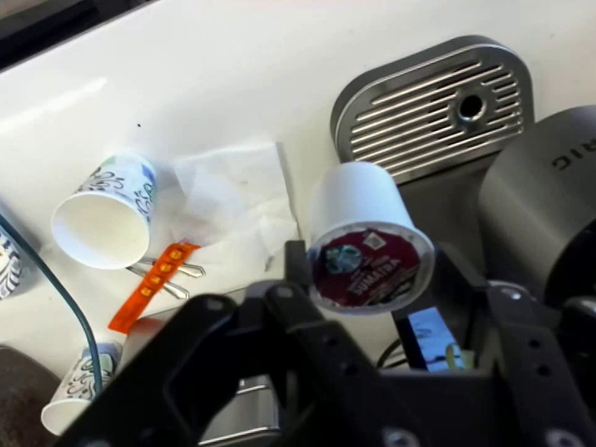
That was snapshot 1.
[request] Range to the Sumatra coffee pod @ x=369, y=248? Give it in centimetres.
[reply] The Sumatra coffee pod @ x=369, y=248 sits about 16.6 centimeters away.
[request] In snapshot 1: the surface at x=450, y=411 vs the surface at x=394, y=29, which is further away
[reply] The surface at x=394, y=29 is further.
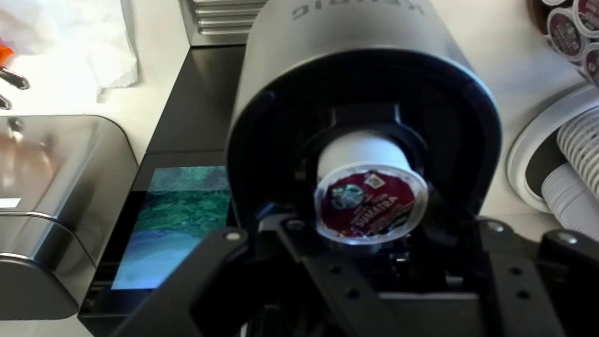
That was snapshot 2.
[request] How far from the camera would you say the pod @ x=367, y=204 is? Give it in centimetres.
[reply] It's about 15.1 centimeters away.
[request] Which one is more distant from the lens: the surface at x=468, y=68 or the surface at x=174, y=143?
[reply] The surface at x=174, y=143, it's more distant.
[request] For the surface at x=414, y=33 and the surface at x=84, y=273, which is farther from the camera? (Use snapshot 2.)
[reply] The surface at x=84, y=273 is the more distant one.
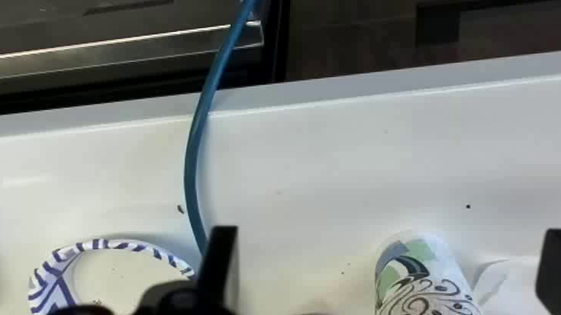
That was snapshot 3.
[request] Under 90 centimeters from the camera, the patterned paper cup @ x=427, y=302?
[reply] yes
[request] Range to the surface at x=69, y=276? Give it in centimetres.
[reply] 44.7 centimeters or so.
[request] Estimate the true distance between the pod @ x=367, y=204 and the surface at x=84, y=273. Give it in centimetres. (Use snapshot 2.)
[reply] The distance is about 39.0 centimeters.
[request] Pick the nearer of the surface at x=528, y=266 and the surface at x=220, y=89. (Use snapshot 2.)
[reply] The surface at x=528, y=266, by the look of it.
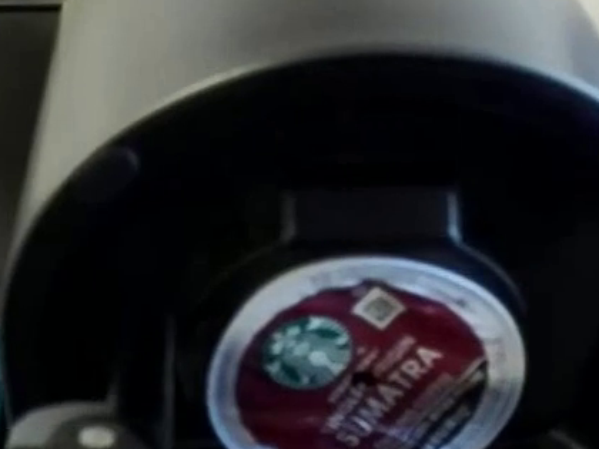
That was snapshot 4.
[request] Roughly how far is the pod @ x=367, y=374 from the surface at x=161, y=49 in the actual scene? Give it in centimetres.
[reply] Straight line: 6.2 centimeters.
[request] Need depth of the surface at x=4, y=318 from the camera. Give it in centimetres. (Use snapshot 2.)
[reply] I'd estimate 42.5 centimeters.
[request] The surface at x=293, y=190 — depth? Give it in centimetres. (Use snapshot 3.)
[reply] The depth is 41.3 centimeters.
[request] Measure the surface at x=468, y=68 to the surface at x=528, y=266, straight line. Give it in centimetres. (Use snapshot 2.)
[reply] That's roughly 7.8 centimeters.
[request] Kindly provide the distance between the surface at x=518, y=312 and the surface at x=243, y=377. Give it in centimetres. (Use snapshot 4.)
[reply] The distance is about 4.5 centimeters.
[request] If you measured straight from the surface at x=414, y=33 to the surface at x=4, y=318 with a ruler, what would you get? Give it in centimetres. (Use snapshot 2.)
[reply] Close to 49.6 centimeters.
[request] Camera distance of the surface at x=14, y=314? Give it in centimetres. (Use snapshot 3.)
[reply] Looks like 48.9 centimeters.
